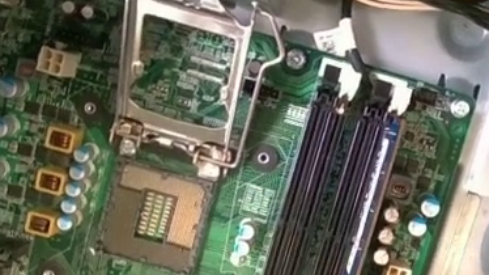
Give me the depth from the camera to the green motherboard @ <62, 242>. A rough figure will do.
22 cm
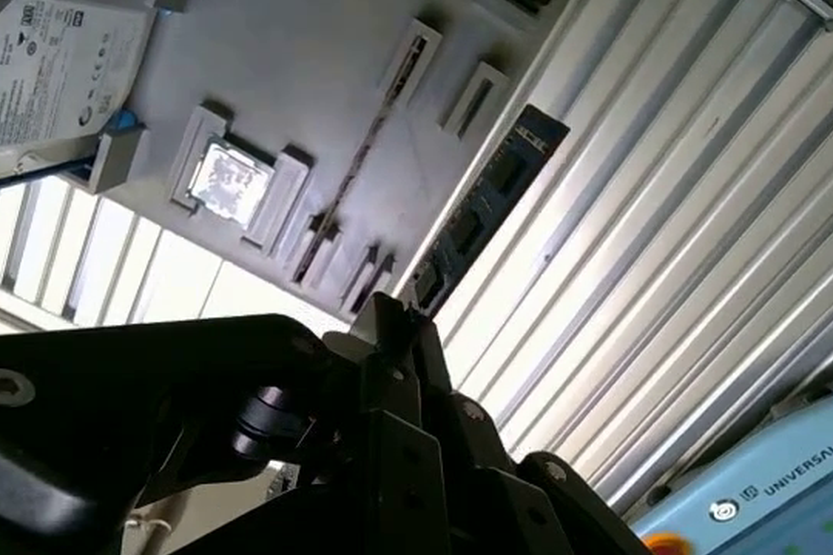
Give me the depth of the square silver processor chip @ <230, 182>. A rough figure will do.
32 cm
